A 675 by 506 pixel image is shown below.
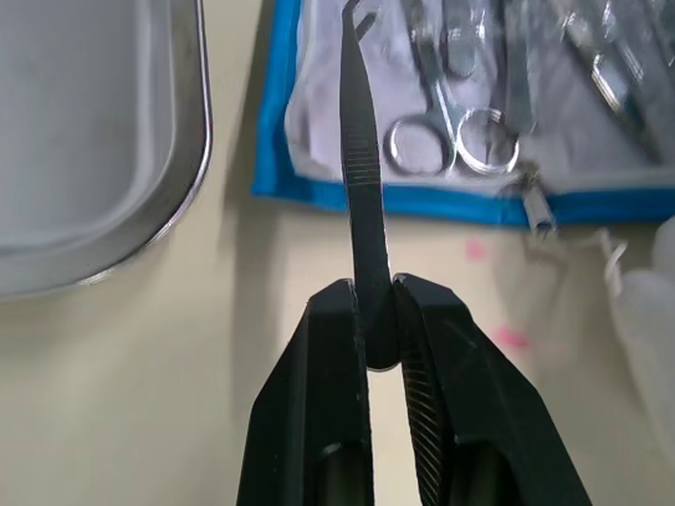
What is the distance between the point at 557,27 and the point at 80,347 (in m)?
0.20

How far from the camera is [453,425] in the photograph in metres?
0.06

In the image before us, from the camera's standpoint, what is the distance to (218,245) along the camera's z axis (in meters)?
0.17

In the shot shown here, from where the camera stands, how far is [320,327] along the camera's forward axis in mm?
78

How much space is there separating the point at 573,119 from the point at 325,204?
0.09 metres

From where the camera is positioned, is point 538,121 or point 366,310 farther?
point 538,121

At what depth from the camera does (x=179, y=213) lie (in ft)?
0.47

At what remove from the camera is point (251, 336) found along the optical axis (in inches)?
6.20

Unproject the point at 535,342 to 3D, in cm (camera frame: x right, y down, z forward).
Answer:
(6.0, 2.7, 15.0)

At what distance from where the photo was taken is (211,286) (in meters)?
0.16

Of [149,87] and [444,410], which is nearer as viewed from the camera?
[444,410]

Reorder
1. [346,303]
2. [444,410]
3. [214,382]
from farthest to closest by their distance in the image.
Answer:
[214,382] > [346,303] > [444,410]

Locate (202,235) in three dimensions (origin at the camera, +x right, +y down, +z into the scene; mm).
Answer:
(-47, -6, 169)

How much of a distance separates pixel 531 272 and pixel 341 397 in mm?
113

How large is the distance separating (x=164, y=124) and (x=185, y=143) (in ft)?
0.05

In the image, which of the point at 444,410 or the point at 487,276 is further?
the point at 487,276

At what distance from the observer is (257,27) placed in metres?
0.20

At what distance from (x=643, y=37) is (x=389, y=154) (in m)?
0.11

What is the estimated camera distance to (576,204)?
0.512 ft

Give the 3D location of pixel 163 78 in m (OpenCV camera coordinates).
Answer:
(-0.062, -0.062, 0.172)

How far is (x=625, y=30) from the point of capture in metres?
0.18

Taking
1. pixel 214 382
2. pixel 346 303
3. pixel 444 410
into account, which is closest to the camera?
pixel 444 410

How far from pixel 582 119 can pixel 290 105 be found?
0.324 feet
